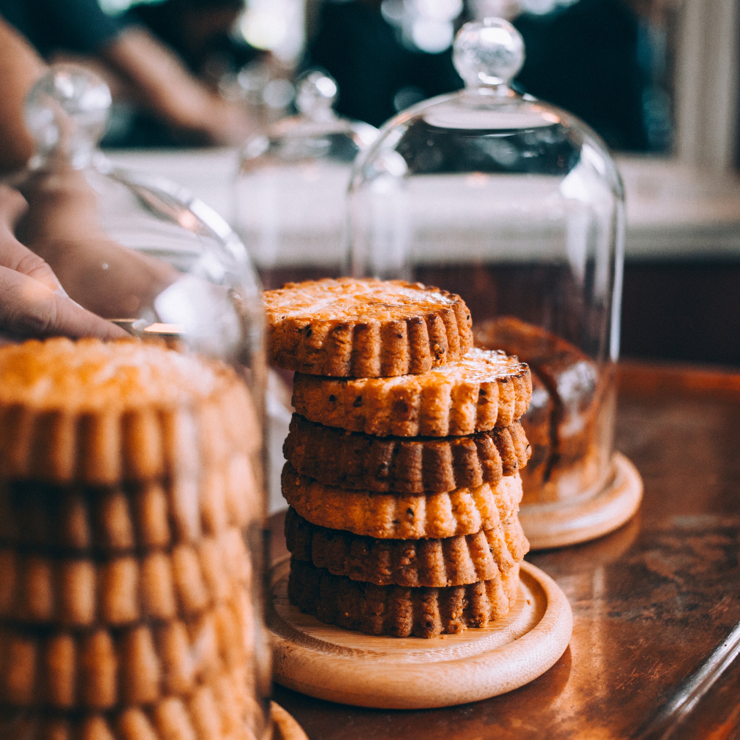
What depth would a depth sensor at the camera report for the golden brown cookie seen at x=87, y=657? ~15.8 inches
Need to know the nearer one: the spot at pixel x=572, y=536 or the round wooden base seen at x=420, y=657. The round wooden base seen at x=420, y=657
What's the depth to the stack of pale cookies seen at x=397, y=458? ~19.8 inches
Which lies at a shorter distance from the camera: the spot at pixel x=484, y=53 or the spot at pixel x=339, y=633? The spot at pixel x=339, y=633
Could you estimate how far the spot at pixel x=324, y=479 is from the camera? ~20.3 inches
What's the spatial distance between the round wooden base seen at x=420, y=657 and the golden brown cookie seen at x=87, y=657? ~6.0 inches
